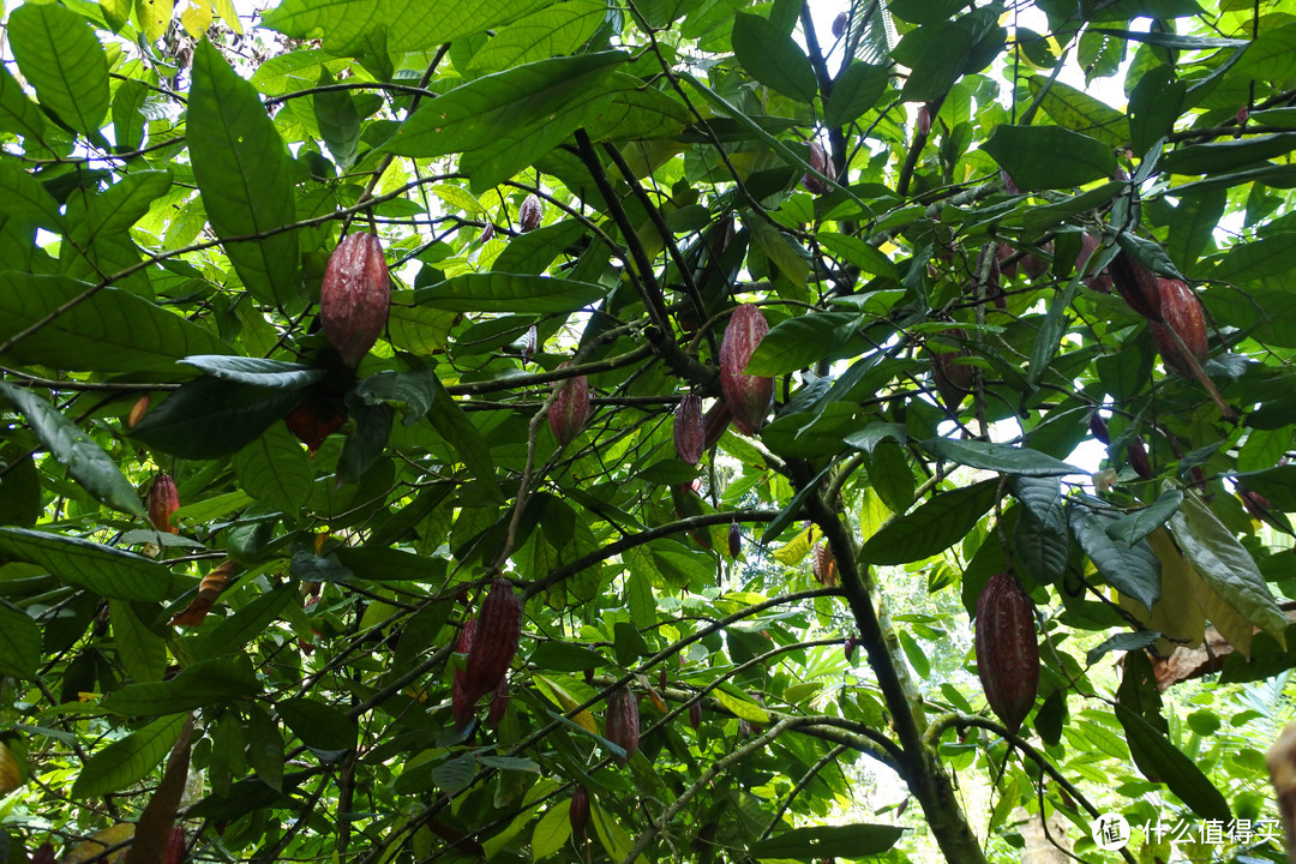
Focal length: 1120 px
Prompt: Teleop here, how wide is the green leaf at 244,177 so I can set the jaws?
Response: About 3.8 in

Prompt: Would you mind estimating how wide the ripening cacao pod at 1007,649 is?
Response: About 2.9 in

Prompt: Tell me if the purple cacao pod at 355,295 is wider than 2 in. Reply YES or NO.
Response: YES

